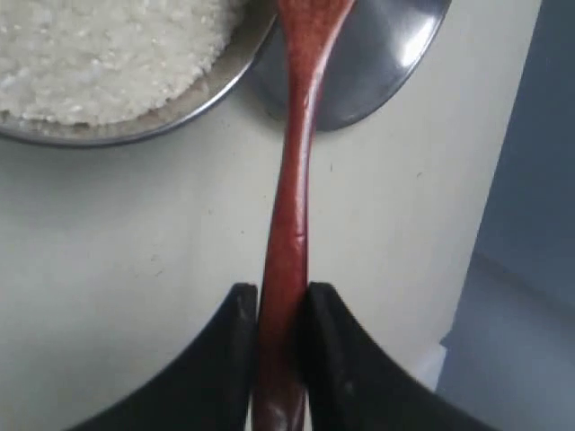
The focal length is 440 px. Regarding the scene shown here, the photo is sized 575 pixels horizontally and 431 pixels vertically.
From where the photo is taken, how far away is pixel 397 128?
1.229 ft

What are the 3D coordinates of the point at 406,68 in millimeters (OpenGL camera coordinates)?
(86, 91, -317)

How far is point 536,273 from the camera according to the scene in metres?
0.88

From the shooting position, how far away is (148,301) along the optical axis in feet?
0.88

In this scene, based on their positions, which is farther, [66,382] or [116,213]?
[66,382]

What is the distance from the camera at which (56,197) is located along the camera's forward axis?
0.660 feet

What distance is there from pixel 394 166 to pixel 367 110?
0.11m

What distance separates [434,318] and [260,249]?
47.8cm

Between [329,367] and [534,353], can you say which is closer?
[329,367]

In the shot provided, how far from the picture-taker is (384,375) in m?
0.07

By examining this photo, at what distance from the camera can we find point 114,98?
0.458 feet

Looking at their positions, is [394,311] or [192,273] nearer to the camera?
[192,273]

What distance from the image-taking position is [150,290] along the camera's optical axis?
264 millimetres

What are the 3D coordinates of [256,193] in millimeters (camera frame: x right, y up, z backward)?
(-19, 2, -289)

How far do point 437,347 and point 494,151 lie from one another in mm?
401

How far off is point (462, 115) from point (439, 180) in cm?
7.3

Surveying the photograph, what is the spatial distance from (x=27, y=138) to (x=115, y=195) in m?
0.10

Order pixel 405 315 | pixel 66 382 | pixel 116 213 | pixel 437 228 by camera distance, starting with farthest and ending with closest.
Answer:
1. pixel 405 315
2. pixel 437 228
3. pixel 66 382
4. pixel 116 213

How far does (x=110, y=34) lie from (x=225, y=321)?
0.311ft

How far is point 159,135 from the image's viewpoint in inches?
5.75

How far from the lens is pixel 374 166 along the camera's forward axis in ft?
1.23

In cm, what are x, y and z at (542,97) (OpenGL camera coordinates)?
(41.0, 15.9, -71.7)

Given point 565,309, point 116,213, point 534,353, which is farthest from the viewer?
point 534,353
